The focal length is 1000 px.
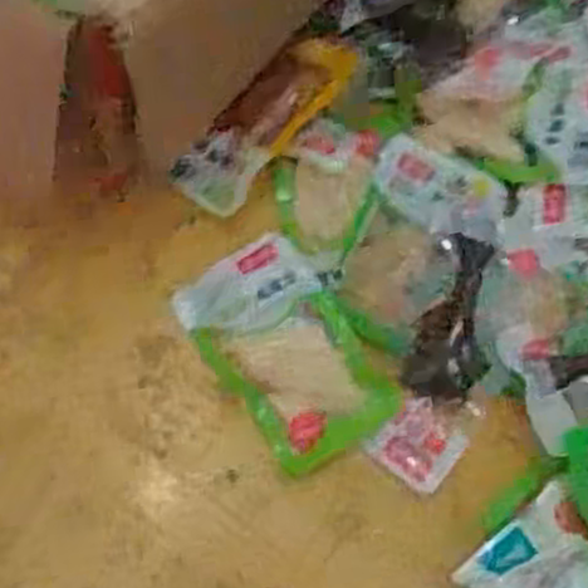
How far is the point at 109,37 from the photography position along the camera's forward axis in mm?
584

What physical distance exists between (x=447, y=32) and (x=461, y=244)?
0.154 m

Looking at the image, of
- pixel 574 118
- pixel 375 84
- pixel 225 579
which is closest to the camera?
pixel 225 579

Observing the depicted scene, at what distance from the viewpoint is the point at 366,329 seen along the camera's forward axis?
59.1cm

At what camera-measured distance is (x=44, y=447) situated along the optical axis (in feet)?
1.865

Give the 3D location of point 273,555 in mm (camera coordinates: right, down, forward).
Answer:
(-12, 145, 551)

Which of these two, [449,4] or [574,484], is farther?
[449,4]

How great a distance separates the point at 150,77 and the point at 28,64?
0.071 m

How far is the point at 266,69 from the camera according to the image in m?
0.650

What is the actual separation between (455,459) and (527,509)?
47 mm

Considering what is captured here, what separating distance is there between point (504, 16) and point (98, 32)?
0.266 metres

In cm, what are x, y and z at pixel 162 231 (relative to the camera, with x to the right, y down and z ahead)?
(-8.2, -3.9, 62.1)

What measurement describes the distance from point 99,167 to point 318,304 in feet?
0.524

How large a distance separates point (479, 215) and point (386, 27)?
0.150 metres

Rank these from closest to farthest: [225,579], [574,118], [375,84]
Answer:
[225,579] < [574,118] < [375,84]

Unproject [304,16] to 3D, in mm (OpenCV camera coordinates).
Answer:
(7, -180, 656)

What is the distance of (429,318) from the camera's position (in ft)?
1.939

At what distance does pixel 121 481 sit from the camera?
56.2 cm

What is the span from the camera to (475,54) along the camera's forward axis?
24.69 inches

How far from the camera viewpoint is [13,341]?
594mm

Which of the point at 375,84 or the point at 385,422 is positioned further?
the point at 375,84

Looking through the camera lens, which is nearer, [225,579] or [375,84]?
[225,579]

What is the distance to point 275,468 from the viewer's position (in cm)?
56.8
